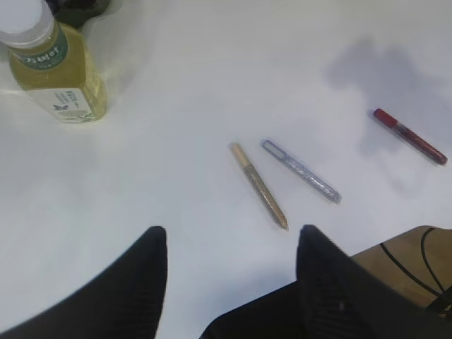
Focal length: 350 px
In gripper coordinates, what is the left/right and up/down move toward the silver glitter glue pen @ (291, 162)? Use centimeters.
8.1 cm to the right; 9.7 cm down.
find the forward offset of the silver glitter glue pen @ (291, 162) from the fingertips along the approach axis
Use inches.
12.8 in.
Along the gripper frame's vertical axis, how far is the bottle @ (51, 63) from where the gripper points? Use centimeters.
4.4 cm up.
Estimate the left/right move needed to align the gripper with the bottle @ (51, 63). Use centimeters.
14.0 cm to the left.
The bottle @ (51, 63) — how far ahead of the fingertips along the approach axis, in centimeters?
17.9 cm.
